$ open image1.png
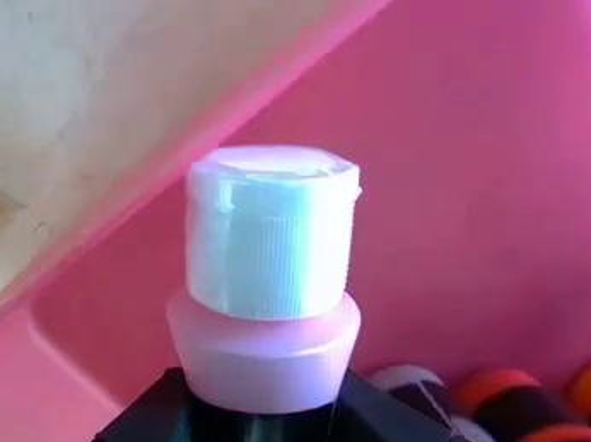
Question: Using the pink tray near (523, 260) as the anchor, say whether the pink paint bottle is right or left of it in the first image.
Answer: Left.

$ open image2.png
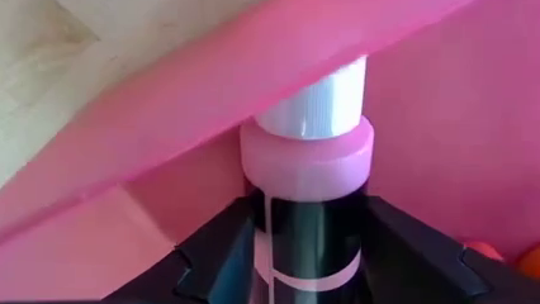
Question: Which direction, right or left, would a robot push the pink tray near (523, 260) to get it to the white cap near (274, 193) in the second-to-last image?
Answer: Left.

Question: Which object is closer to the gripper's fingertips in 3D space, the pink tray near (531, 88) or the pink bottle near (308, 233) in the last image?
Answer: The pink bottle.

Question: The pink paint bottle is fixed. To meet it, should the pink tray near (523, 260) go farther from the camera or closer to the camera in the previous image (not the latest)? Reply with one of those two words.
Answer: Closer.

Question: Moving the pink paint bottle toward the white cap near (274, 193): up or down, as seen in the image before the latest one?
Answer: Up.

